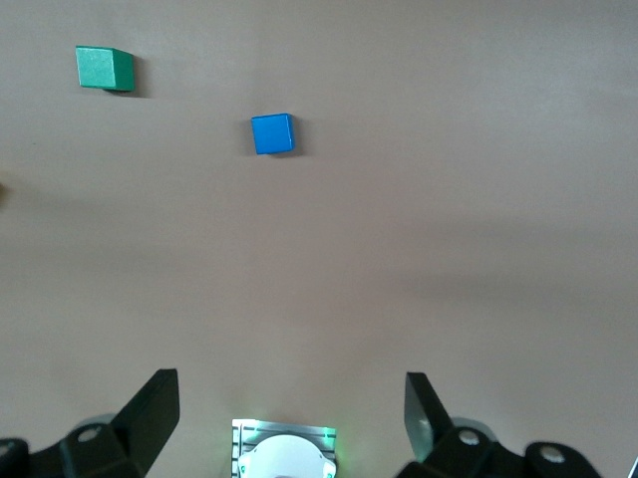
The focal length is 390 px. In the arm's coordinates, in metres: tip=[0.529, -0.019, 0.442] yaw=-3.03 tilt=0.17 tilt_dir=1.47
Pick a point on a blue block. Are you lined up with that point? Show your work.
Blue block: at (273, 133)
Spot straight below the gripper: (321, 199)
Error right in the picture ≈ -0.062 m
Error up in the picture ≈ 0.099 m
Picture right, in the arm's axes = (cos(yaw), sin(yaw)) = (cos(-3.03), sin(-3.03)) = (-0.994, -0.111)
Picture up, in the arm's axes = (-sin(yaw), cos(yaw)) = (0.111, -0.994)
Move = error right × picture right + error up × picture up = -0.062 × (-0.994, -0.111) + 0.099 × (0.111, -0.994) = (0.073, -0.092) m
Goal = tip + move = (0.529, -0.019) + (0.073, -0.092) = (0.602, -0.111) m
Length of the move = √(0.073² + (-0.092)²) = 0.117 m
Lined up (within 0.02 m)? 0.117 ≥ 0.02, so no
